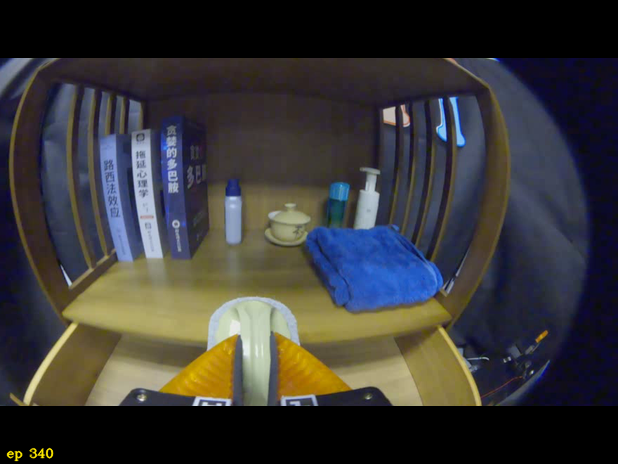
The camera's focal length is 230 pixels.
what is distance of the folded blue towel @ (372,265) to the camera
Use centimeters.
28.5 cm.
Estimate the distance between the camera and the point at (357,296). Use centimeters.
25.4 cm.
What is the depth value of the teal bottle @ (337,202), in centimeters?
43.9 cm.
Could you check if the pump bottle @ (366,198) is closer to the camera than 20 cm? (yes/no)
No.
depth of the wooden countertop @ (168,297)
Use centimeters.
24.0 cm.
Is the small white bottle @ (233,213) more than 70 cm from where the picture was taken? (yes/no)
No.
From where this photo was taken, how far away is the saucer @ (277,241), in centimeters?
42.6 cm.
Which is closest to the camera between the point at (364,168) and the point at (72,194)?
The point at (72,194).
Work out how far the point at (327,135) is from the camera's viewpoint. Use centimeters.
46.8 cm.
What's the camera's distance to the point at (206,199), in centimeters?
45.2 cm.
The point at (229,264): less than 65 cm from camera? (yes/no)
Yes.
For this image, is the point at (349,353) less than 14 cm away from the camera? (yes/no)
No.
